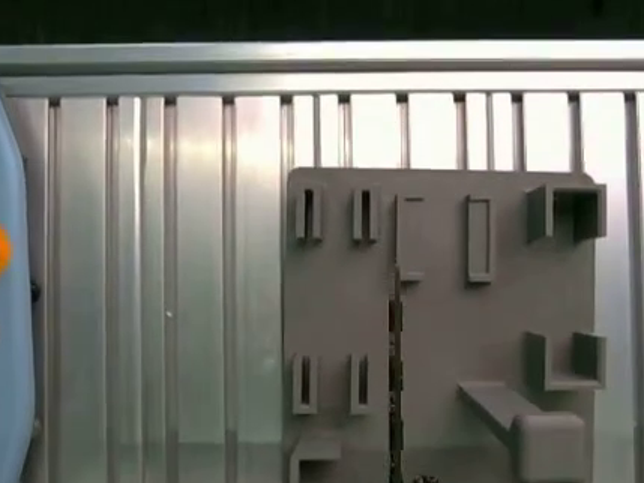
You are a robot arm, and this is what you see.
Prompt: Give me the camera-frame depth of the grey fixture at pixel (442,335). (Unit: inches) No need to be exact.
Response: The camera is 15 in from the grey fixture at pixel (442,335).

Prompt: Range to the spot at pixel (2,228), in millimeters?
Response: I'd say 368 mm.

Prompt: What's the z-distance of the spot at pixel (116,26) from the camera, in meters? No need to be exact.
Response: Around 1.28 m.

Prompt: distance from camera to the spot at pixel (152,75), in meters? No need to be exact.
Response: It's roughly 0.42 m from the lens.

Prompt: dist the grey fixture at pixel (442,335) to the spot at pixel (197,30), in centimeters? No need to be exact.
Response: Around 107 cm, point to point.

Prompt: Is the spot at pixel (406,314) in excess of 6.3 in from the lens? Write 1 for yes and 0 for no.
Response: 1

